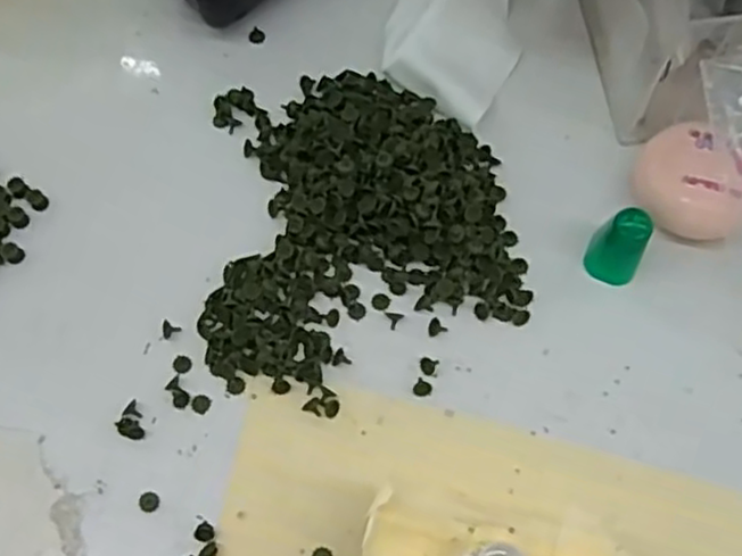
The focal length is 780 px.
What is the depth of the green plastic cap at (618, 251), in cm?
29.8
